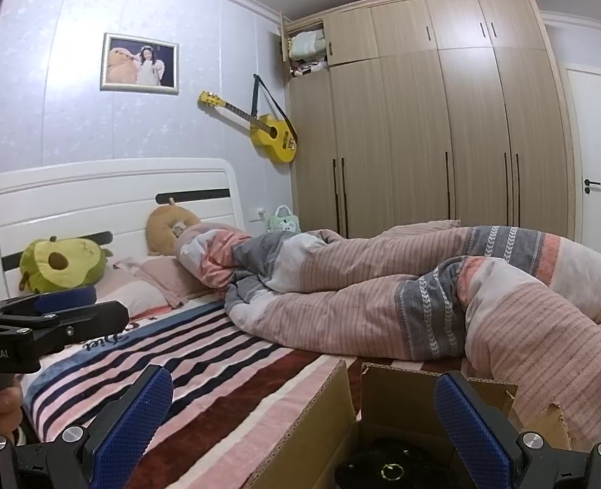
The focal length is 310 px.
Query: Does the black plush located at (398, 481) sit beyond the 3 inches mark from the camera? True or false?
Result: True
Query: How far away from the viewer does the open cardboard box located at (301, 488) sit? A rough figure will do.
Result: 17 centimeters
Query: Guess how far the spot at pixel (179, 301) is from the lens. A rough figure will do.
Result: 101 centimeters
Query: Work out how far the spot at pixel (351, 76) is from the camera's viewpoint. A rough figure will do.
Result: 215 centimeters
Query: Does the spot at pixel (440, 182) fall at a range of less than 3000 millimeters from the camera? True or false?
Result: True
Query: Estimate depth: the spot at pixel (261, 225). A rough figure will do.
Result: 230 centimeters
